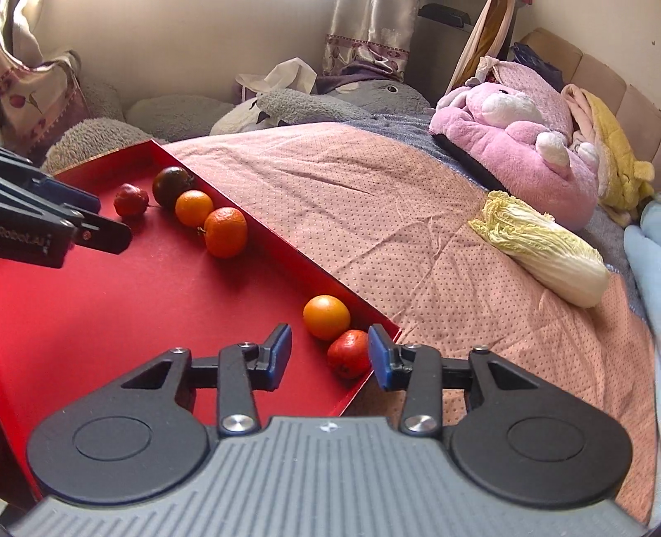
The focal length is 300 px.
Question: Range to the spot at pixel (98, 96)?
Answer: 632 millimetres from the camera.

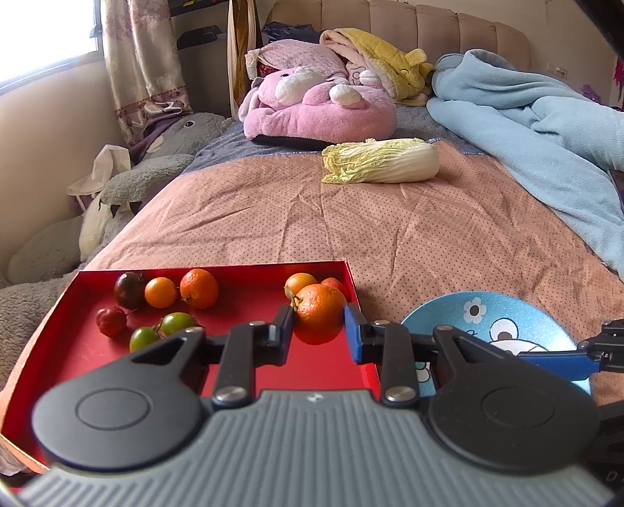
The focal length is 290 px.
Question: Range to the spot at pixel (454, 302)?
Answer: 261 millimetres from the camera.

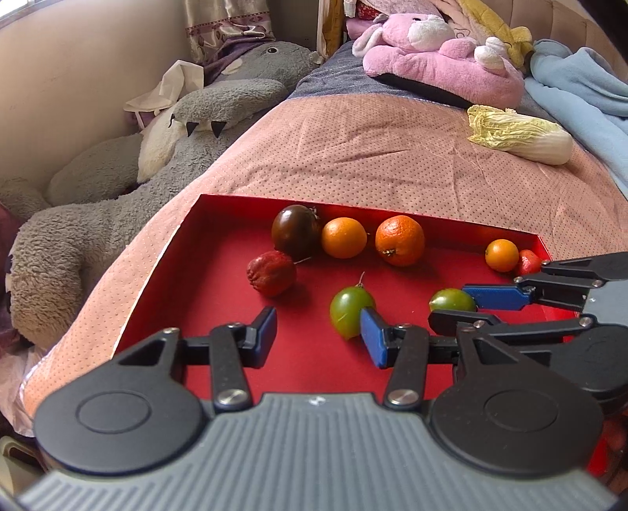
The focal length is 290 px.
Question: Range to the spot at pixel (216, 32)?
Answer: 1073 millimetres from the camera.

